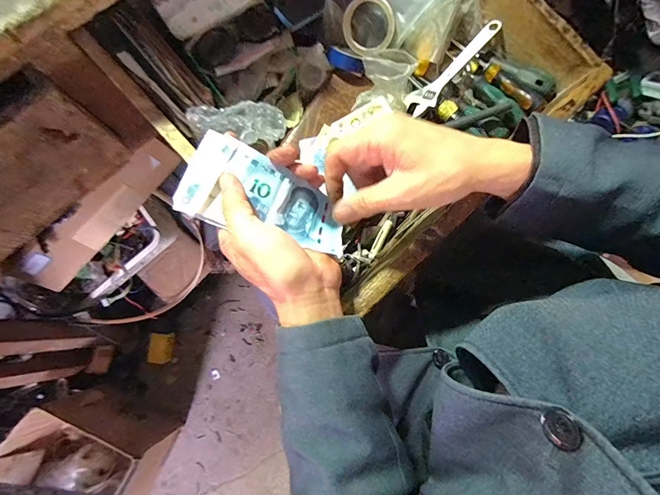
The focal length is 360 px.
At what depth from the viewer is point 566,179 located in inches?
10.82

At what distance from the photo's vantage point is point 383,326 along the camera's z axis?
49.8 cm

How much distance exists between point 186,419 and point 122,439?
15.7cm

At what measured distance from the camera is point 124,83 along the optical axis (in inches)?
13.60

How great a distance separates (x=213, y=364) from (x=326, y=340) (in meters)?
0.839

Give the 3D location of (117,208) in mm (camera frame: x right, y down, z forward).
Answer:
(-392, -71, 658)

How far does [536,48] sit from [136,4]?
0.444 m

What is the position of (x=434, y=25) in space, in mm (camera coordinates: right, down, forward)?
(126, -266, 429)

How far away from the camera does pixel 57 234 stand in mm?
634

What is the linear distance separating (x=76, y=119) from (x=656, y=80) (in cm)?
82.0

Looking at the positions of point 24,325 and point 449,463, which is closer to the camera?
point 449,463

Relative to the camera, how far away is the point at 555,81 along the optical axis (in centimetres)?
42.1

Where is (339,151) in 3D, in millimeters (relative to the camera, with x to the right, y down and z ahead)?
(8, -77, 287)

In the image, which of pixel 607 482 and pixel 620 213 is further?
pixel 620 213

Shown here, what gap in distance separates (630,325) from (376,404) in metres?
0.176

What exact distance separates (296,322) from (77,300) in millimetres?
736

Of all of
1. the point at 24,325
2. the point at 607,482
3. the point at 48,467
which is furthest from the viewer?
the point at 48,467

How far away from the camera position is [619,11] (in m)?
0.586

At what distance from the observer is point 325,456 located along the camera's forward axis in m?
0.264

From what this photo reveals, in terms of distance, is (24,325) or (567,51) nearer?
(567,51)

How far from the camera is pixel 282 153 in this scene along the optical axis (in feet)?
0.944

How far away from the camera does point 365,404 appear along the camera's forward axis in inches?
10.90

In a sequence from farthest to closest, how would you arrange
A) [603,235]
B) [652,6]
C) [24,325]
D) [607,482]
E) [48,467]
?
1. [48,467]
2. [24,325]
3. [652,6]
4. [603,235]
5. [607,482]
